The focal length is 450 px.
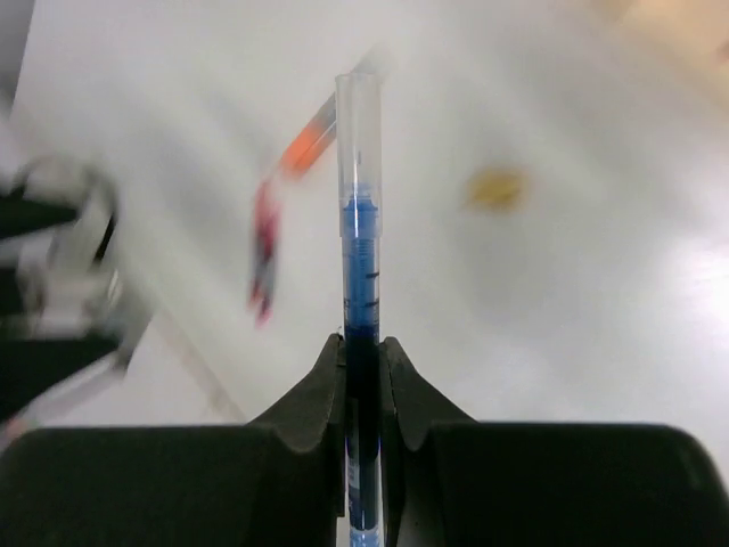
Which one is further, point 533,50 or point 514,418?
point 514,418

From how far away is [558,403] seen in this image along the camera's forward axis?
311 millimetres

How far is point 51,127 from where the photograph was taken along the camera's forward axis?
0.563m

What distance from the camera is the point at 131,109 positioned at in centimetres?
48.0

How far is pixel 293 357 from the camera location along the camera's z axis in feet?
1.405

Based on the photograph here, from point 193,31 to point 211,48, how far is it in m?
0.029

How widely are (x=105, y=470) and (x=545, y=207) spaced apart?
0.972ft

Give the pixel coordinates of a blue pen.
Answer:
[359, 228]

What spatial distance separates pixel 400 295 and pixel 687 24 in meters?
0.241

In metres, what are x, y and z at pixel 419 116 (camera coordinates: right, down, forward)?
(0.034, -0.117, 0.321)

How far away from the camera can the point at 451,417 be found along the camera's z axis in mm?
81

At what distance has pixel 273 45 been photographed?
37.2cm

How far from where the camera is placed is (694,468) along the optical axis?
0.032 metres

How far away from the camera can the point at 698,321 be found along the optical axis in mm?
260

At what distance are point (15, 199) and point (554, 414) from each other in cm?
33.0

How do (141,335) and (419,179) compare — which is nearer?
(419,179)

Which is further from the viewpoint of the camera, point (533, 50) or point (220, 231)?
point (220, 231)

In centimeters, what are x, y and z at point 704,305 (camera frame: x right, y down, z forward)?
(19.3, 1.6, 25.7)
